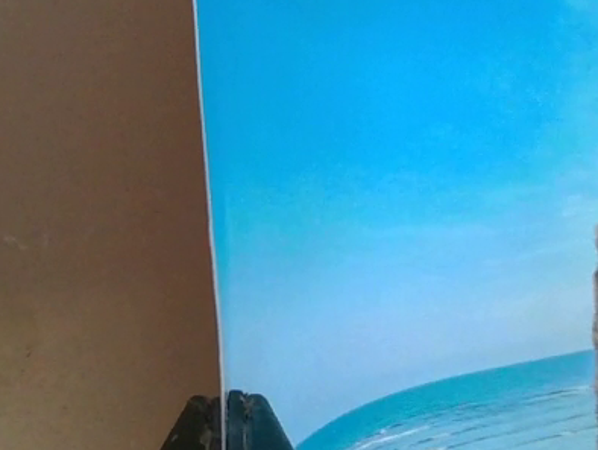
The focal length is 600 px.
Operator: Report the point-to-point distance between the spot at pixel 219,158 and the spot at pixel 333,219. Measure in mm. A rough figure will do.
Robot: 46
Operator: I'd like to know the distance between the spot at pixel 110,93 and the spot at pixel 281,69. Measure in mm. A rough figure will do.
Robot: 56
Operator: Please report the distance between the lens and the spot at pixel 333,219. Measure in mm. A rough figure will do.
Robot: 200
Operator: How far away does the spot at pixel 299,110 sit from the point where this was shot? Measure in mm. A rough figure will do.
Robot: 192
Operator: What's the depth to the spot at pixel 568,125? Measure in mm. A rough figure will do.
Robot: 283
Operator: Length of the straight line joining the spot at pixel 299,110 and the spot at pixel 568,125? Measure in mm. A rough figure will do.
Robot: 151
